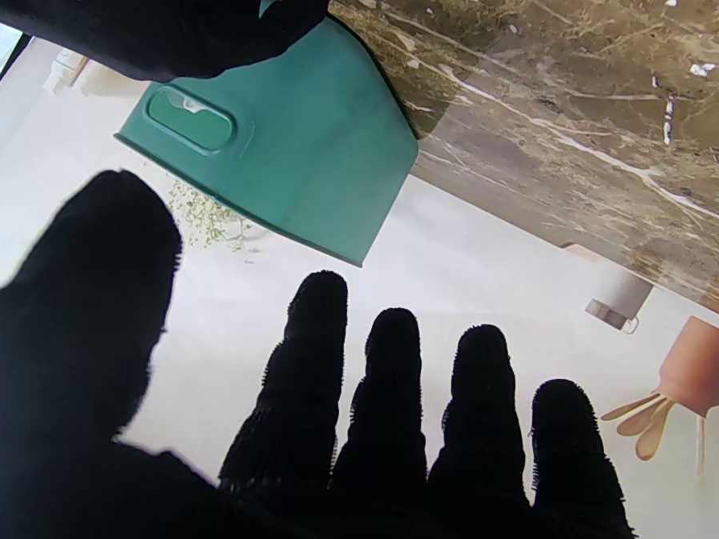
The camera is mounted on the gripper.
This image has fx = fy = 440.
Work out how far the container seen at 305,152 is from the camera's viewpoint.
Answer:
30.6 cm
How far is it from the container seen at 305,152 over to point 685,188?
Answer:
23.5 cm
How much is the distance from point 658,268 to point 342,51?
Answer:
35.9 cm
